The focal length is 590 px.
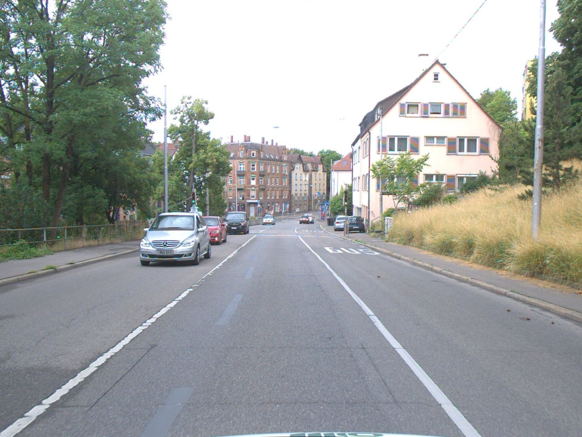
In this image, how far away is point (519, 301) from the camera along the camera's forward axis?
11.1 metres

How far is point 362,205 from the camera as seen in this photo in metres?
57.8

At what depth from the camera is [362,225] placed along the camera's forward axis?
5138 centimetres

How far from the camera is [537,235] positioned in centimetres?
1409

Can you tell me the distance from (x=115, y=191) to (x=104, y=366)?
3411cm

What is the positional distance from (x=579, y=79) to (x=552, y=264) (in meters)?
31.6

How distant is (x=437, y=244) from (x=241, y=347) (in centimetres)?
1738

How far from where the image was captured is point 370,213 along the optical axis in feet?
159

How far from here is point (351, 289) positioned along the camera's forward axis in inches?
481

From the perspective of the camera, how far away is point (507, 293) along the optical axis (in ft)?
39.8

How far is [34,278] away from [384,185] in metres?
30.7

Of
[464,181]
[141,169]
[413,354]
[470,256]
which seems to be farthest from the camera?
[464,181]

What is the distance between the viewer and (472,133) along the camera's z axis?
47.8 metres

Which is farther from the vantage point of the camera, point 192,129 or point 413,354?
point 192,129

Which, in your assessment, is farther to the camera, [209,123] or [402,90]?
[209,123]

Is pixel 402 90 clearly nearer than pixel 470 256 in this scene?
No

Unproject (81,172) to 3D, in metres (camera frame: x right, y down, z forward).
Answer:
(-14.80, -3.10, 41.84)

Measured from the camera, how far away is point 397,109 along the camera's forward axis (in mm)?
47952

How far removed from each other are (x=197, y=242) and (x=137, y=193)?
77.4 feet

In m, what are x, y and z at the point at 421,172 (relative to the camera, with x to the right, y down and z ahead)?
(10.75, -3.62, 48.13)

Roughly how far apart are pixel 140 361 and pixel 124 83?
23.6m

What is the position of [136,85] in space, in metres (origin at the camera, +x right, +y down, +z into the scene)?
(-8.01, -6.61, 30.74)

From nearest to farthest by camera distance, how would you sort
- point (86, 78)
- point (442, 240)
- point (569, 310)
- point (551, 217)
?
point (569, 310)
point (551, 217)
point (442, 240)
point (86, 78)
